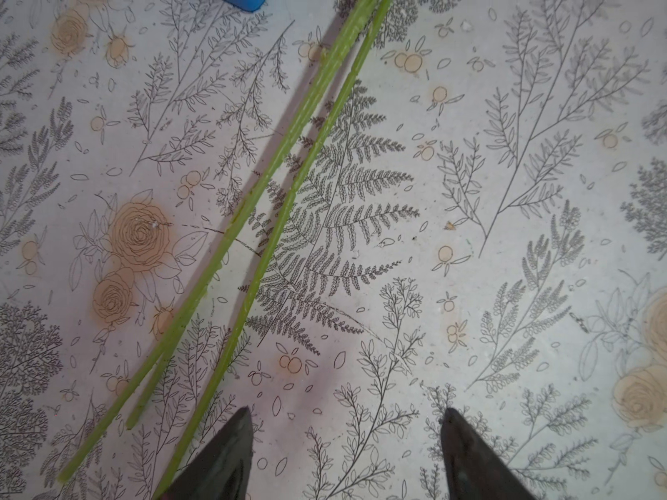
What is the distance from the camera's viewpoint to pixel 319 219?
0.537ft

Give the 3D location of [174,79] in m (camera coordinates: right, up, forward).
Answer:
(-0.098, 0.100, 0.185)

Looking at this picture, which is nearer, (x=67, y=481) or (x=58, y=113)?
(x=67, y=481)

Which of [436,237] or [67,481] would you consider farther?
[67,481]

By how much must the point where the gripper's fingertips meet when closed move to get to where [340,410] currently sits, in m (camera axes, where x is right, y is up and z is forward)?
(-0.002, -0.030, 0.060)

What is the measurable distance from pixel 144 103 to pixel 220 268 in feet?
0.37

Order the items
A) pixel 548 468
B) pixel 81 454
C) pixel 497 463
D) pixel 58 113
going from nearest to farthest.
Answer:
pixel 497 463 → pixel 548 468 → pixel 81 454 → pixel 58 113

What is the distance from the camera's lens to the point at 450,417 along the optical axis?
82 millimetres

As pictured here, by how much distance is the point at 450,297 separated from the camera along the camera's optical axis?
0.488 ft

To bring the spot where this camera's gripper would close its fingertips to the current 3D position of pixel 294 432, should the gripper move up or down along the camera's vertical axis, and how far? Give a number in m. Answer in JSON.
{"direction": "down", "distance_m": 0.043}

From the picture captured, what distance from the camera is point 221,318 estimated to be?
168 mm

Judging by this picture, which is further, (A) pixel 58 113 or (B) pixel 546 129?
(A) pixel 58 113

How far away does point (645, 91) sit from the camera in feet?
0.46

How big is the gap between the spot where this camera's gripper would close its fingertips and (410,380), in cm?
6.7

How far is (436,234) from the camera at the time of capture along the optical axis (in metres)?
0.15

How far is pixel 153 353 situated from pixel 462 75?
0.23m

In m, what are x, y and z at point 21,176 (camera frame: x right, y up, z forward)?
(-0.202, 0.045, 0.197)

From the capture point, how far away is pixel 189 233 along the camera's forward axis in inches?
6.91

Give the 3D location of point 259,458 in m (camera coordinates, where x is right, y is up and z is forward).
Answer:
(-0.041, -0.111, 0.158)

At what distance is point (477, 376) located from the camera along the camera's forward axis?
0.14m

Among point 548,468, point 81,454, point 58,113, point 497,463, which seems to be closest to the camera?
point 497,463

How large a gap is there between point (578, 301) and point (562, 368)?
1.34 inches

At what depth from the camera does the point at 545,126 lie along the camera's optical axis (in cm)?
14.8

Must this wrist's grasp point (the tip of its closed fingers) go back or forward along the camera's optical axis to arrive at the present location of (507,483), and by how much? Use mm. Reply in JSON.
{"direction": "back", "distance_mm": 35}

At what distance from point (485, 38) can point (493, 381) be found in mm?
178

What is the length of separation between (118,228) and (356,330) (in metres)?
0.16

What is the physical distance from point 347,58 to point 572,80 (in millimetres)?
125
